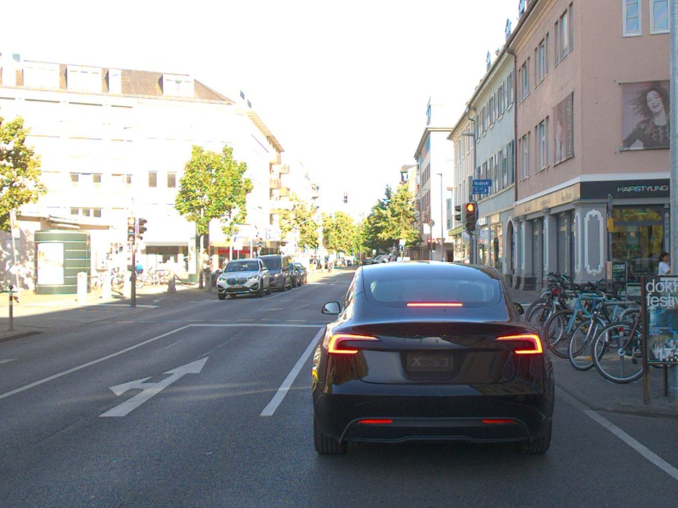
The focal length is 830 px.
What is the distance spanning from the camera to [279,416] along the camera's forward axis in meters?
8.12

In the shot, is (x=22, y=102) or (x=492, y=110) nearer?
(x=492, y=110)

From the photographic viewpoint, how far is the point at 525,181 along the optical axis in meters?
37.0

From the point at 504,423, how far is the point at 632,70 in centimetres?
2319

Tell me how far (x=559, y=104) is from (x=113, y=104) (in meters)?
60.2

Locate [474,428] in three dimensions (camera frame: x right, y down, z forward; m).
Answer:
(0.92, 1.13, 5.57)

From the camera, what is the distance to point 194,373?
11.2 meters

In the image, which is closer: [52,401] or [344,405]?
[344,405]

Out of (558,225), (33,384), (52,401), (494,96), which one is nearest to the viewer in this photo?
(52,401)

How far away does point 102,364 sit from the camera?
12.6 meters

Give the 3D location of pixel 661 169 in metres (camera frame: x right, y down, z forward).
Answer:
(10.30, -2.59, 25.92)

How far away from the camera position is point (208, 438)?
7167 millimetres

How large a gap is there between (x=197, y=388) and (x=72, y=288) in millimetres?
29230

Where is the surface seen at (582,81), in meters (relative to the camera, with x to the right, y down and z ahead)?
(8.01, -5.44, 26.88)

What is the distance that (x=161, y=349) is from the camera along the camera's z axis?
14.6 meters

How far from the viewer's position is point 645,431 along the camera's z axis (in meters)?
7.09

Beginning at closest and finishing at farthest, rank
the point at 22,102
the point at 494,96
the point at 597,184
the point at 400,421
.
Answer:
the point at 400,421
the point at 597,184
the point at 494,96
the point at 22,102

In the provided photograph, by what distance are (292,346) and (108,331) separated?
6.31 meters

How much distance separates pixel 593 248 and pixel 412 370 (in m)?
22.4

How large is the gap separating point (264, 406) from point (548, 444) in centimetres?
341

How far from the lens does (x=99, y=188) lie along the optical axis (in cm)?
8176

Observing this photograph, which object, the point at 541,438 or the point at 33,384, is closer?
the point at 541,438

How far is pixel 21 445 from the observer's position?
705 cm
